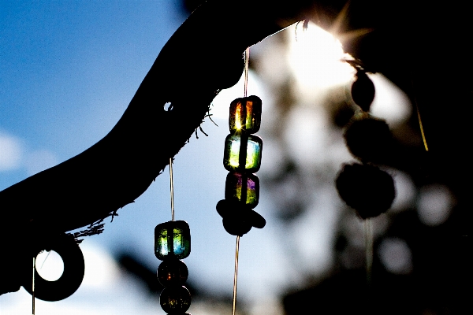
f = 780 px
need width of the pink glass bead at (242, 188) About 0.009 m.
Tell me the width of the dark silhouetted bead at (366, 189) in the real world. About 0.016 m, judging by the image.
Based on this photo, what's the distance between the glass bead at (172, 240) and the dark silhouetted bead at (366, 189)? About 0.079 m.
